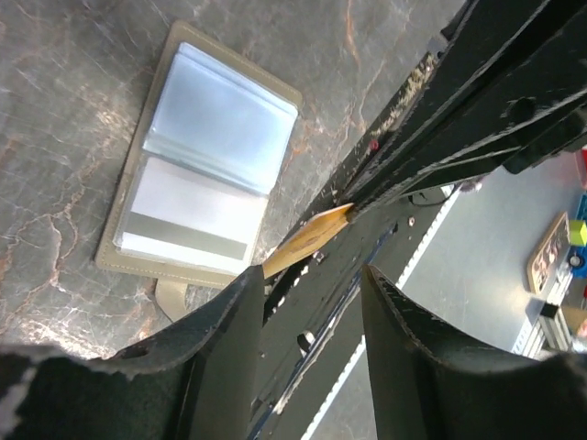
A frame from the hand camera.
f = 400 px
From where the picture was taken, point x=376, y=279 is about 0.119 metres away.
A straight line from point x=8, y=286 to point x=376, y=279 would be 0.205 metres long.
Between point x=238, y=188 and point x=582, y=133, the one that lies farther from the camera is point x=238, y=188.
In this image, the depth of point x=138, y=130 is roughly 0.246 metres.
